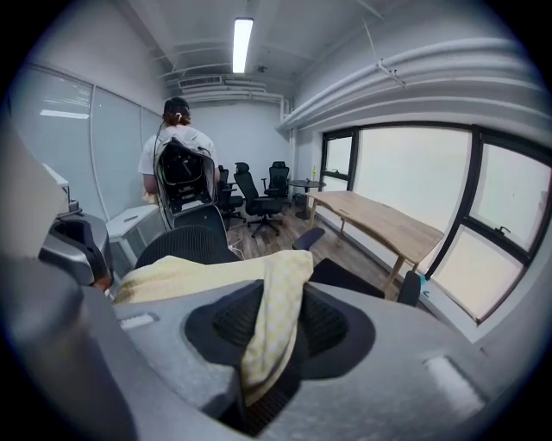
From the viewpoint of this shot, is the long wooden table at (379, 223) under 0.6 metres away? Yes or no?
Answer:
no
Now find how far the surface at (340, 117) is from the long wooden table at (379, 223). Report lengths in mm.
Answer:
2036 millimetres
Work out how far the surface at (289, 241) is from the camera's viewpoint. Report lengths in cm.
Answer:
210 centimetres
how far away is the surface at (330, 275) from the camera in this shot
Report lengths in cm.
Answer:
82 centimetres
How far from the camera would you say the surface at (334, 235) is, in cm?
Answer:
231 centimetres
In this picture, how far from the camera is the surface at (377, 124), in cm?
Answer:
143 centimetres
